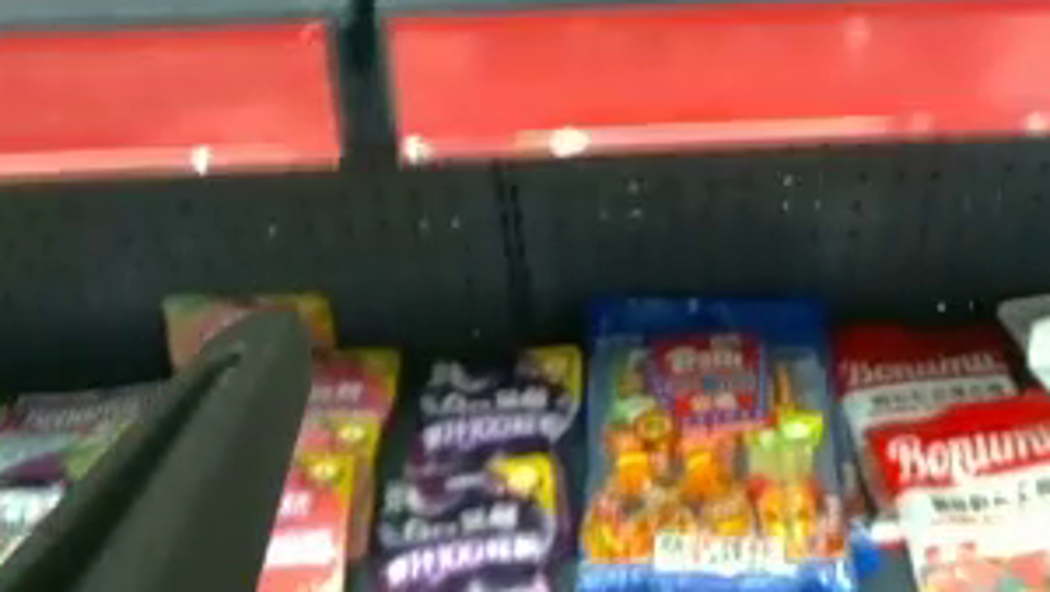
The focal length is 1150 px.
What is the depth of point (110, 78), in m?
0.336
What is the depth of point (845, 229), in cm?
77.5
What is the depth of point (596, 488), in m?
0.687
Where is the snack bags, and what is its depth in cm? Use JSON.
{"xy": [694, 436], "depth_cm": 71.3}
